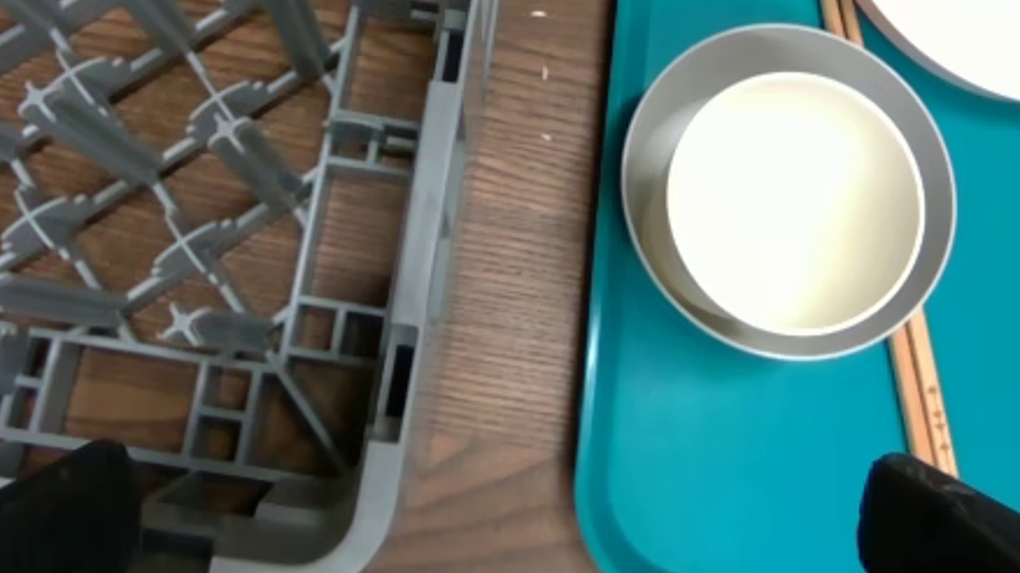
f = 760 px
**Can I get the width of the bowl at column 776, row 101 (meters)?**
Approx. 0.119 m

